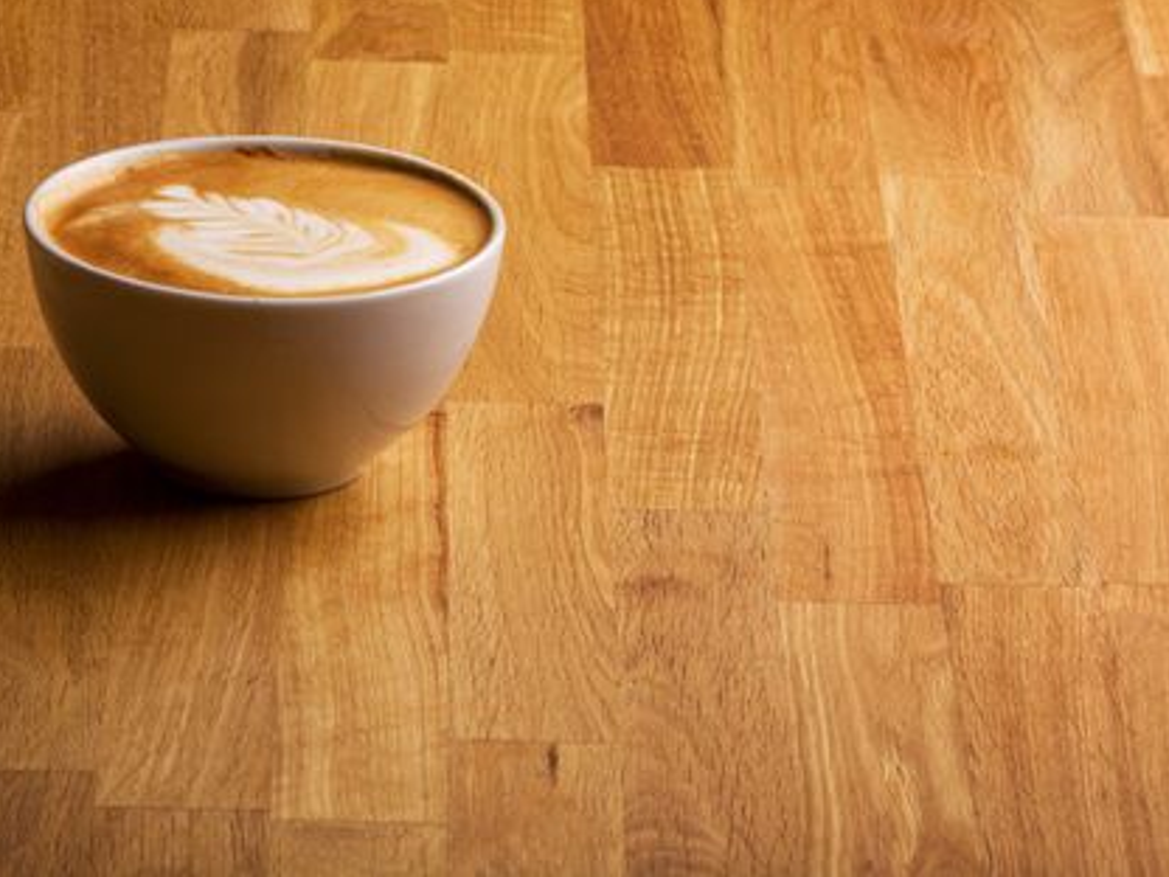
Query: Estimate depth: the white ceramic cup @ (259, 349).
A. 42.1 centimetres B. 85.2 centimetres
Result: B
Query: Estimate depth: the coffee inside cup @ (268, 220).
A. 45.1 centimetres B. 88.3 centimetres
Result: B
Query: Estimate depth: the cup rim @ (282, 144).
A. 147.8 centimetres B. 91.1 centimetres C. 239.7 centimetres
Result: B
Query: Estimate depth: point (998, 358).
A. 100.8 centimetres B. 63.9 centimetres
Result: A
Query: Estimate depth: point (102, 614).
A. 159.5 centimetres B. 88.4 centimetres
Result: B
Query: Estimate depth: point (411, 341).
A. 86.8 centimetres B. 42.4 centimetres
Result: A
